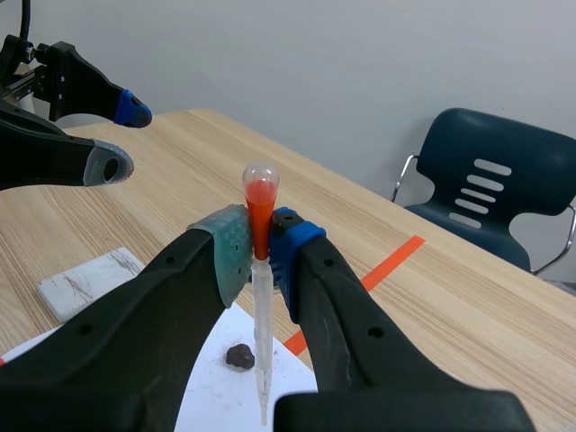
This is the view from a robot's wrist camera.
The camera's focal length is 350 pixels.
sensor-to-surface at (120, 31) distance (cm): 108
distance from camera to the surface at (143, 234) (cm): 49
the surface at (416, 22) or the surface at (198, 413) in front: surface at (198, 413)
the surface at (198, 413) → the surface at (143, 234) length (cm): 27
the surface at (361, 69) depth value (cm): 109
